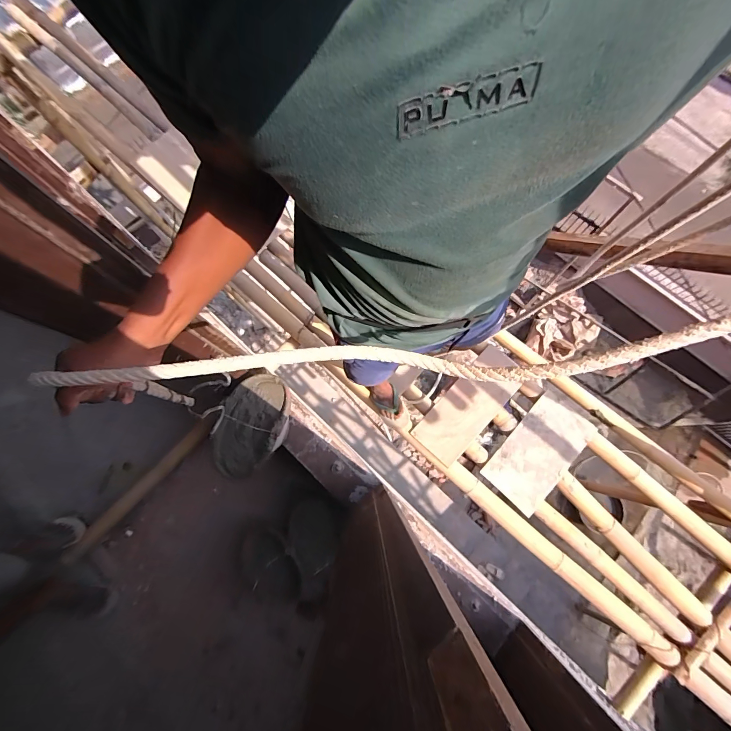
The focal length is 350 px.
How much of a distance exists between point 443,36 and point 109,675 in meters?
1.94

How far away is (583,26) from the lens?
16.0 centimetres

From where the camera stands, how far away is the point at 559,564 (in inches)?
51.38

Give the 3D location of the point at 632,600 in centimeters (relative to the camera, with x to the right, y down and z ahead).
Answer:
(96.5, 85.0, 127.1)

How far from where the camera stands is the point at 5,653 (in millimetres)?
1163

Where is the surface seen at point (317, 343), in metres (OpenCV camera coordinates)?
(-0.208, -0.095, 1.537)

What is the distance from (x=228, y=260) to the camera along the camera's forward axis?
439 millimetres

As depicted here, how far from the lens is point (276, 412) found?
96.6 cm

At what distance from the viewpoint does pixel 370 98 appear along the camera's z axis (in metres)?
0.18

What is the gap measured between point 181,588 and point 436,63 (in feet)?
5.72

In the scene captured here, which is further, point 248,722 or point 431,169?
point 248,722

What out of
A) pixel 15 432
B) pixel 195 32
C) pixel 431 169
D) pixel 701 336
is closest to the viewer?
pixel 195 32

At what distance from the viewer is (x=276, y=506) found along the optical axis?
128.6 cm

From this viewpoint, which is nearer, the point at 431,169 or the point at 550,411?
the point at 431,169

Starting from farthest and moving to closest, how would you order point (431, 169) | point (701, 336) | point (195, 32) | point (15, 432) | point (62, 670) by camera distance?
point (15, 432) > point (62, 670) > point (701, 336) > point (431, 169) > point (195, 32)

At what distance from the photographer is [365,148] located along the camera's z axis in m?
0.20

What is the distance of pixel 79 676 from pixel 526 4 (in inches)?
78.30

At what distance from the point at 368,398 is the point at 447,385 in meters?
0.33

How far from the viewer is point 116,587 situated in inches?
51.68

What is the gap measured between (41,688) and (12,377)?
1216 mm

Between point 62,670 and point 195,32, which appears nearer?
point 195,32

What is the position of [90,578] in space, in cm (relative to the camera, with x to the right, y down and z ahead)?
(-101.4, 78.4, 129.7)

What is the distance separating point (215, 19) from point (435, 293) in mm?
268
